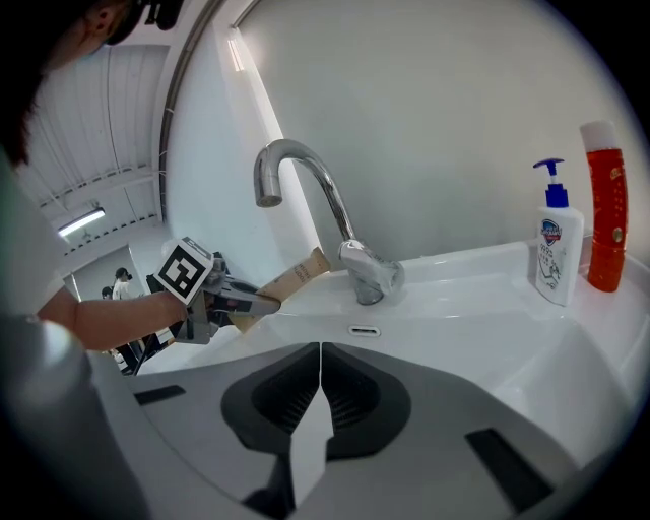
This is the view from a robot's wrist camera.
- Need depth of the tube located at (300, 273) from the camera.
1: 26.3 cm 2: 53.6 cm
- 1
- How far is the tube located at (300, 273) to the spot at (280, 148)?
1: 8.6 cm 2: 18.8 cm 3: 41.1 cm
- 2
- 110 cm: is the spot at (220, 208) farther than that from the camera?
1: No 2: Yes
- 1
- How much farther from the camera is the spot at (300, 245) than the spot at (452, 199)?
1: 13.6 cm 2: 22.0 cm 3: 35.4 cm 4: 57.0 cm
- 2
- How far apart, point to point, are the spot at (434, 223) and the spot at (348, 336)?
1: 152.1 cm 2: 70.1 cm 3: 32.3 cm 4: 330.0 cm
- 3
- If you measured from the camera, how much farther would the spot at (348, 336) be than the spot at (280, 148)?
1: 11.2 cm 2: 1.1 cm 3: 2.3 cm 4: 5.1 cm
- 1
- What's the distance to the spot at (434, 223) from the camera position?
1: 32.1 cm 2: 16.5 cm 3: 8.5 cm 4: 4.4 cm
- 1
